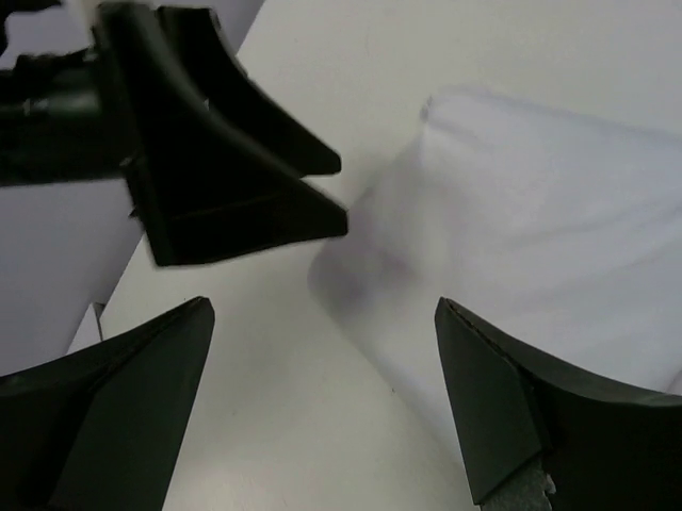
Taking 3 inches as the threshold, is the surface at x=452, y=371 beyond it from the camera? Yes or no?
yes
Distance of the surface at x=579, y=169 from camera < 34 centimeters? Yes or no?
yes
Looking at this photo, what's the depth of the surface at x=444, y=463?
24.4 centimeters
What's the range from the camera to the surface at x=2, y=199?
64.6 centimeters
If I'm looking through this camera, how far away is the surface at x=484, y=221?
27.1 centimeters
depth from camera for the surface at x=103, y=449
8.2 centimeters
